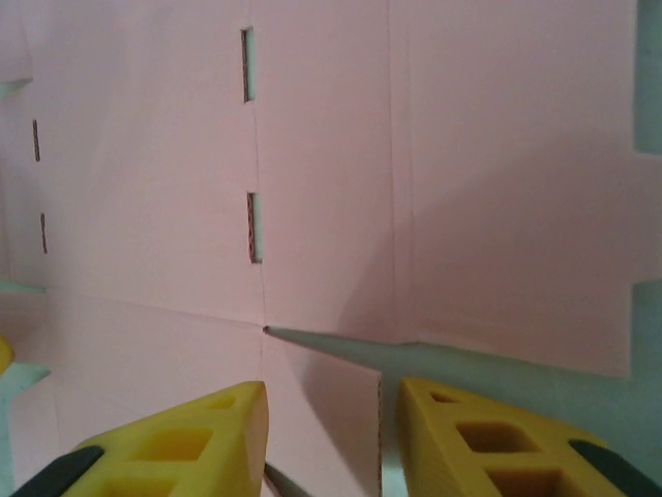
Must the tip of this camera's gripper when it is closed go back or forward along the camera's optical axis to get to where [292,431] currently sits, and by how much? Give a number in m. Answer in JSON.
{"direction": "forward", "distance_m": 0.030}

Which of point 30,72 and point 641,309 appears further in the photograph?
point 30,72

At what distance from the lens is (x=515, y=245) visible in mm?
83

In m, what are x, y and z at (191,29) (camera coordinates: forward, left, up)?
(0.130, 0.043, 0.071)

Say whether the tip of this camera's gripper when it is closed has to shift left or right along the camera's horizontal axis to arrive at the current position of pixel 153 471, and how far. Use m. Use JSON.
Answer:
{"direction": "left", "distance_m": 0.027}

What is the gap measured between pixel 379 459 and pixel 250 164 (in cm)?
8.9

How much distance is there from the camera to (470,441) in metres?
0.071

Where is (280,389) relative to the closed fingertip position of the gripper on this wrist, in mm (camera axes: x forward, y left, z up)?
(29, 15, -7)

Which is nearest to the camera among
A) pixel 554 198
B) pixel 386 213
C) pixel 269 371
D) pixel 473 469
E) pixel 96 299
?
pixel 473 469

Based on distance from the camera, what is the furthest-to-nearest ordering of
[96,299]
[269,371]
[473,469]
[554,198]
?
[96,299], [269,371], [554,198], [473,469]

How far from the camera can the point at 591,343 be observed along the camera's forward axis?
0.077m

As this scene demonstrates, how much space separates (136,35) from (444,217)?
13.3cm

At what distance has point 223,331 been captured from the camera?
135 mm

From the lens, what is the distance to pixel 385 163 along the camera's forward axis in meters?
0.098

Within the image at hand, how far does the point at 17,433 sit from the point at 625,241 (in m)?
0.318

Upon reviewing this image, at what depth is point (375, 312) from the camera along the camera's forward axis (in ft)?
0.336

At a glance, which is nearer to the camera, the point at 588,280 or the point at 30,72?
the point at 588,280

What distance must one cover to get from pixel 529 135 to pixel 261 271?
0.079m

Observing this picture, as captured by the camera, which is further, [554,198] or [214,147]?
[214,147]

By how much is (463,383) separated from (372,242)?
0.039 m

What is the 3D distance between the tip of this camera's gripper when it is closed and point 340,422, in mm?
22

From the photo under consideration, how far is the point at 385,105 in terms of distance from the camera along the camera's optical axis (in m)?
0.096

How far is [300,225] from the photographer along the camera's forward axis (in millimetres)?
113

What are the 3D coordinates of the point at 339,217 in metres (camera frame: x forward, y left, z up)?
(0.106, -0.004, 0.008)

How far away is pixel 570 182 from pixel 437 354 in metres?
0.046

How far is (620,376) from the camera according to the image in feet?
0.247

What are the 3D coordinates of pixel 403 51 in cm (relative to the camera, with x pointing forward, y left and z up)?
(9.2, -1.8, 4.5)
